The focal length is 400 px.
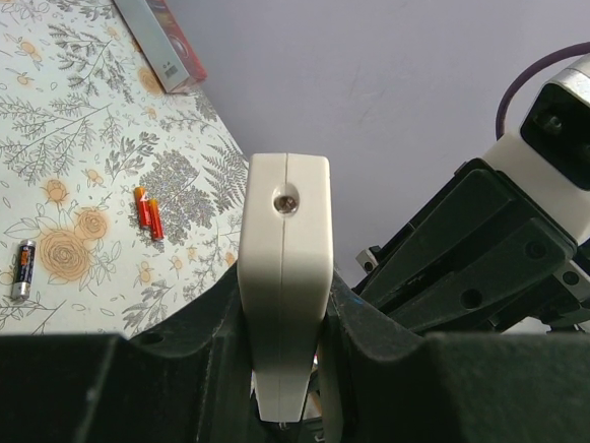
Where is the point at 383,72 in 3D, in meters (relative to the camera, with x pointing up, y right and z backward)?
(0.222, 0.132, -0.592)

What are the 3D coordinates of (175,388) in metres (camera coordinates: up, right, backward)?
(-0.020, -0.015, -0.048)

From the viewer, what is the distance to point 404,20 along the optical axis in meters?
0.56

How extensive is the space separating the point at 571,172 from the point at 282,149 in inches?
21.03

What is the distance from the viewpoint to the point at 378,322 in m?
0.09

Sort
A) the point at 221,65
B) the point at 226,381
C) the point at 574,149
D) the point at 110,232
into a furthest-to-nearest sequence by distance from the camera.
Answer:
the point at 221,65, the point at 110,232, the point at 574,149, the point at 226,381

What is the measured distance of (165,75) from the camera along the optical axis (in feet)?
1.67

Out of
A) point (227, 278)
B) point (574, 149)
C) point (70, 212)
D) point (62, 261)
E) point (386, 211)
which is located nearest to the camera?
point (227, 278)

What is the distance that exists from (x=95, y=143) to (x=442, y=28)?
0.47 m

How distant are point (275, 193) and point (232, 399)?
1.78 inches

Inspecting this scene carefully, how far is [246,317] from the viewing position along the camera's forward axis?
97 mm

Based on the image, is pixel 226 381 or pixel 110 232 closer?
pixel 226 381

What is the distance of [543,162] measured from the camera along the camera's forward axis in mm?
174

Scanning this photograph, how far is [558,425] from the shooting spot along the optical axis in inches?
1.16

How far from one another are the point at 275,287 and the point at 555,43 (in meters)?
0.63

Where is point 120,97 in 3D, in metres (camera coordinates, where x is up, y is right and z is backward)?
(0.140, -0.196, -0.441)

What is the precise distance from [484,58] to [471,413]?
0.63 meters

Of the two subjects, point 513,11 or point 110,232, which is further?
point 513,11

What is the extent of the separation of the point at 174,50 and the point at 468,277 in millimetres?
463

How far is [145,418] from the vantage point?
0.05 m

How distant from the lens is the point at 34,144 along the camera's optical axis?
324mm

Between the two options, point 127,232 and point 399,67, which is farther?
point 399,67

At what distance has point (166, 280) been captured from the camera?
39.0 cm
